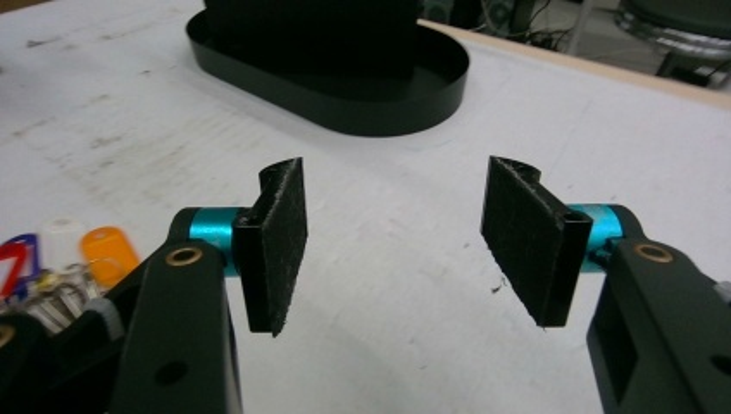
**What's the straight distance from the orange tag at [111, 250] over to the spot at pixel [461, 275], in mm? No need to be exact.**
190 mm

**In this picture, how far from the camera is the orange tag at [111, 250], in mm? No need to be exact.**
203 mm

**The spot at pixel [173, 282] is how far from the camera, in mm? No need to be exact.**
66 mm

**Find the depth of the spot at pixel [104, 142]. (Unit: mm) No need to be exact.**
284 mm

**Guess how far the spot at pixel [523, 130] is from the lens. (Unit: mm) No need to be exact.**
289 mm

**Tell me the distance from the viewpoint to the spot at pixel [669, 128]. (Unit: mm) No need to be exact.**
288 mm

